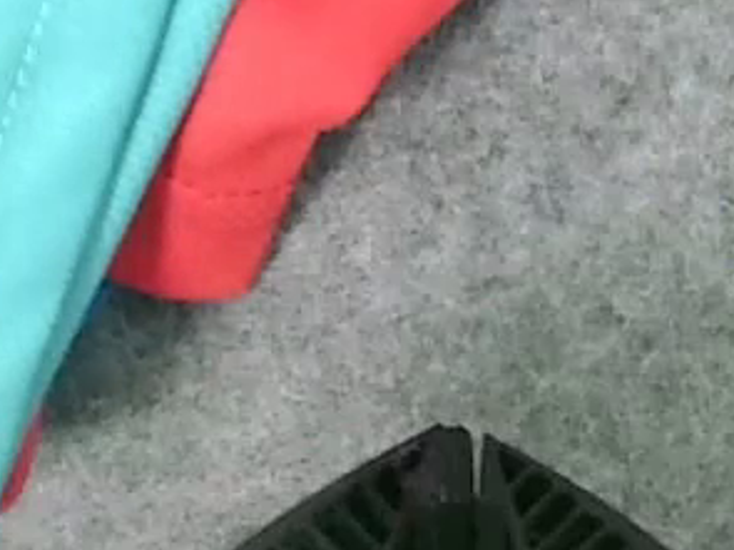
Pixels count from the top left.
greater camera distance (pixel <90, 28>, pixel <610, 526>): pixel <90, 28>
closer to camera (pixel <68, 18> vs pixel <401, 297>): pixel <68, 18>
camera-to-pixel <588, 357> distance: 6.5 in
viewer distance to pixel <493, 372>: 6.6 in
